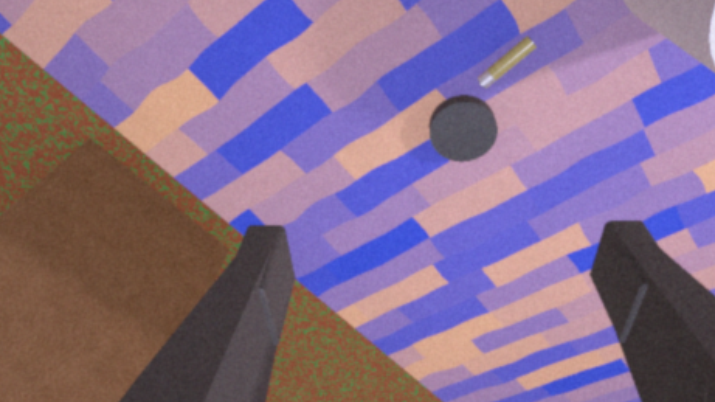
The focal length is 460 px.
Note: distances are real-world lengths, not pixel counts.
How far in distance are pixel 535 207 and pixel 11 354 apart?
3.140 ft

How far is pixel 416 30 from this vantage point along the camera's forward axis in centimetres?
31.0

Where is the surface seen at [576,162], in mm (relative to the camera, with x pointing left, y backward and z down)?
(-178, -360, -32)

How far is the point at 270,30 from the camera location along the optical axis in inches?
12.70

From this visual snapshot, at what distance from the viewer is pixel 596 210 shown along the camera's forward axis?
0.387 m

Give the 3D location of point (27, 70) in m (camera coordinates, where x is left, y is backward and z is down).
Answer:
(0.761, -1.132, -0.305)

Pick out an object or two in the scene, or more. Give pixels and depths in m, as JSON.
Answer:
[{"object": "battery", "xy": [506, 62], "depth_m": 0.306}, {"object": "cap", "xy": [462, 128], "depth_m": 0.337}]

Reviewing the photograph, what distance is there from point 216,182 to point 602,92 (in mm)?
320

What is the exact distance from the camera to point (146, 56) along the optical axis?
0.345 meters

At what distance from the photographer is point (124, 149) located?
124.3cm

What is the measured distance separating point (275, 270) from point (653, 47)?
316 mm

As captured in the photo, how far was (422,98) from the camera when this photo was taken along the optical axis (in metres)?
0.341

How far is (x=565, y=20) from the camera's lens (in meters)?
0.294

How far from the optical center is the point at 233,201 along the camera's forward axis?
1.383ft
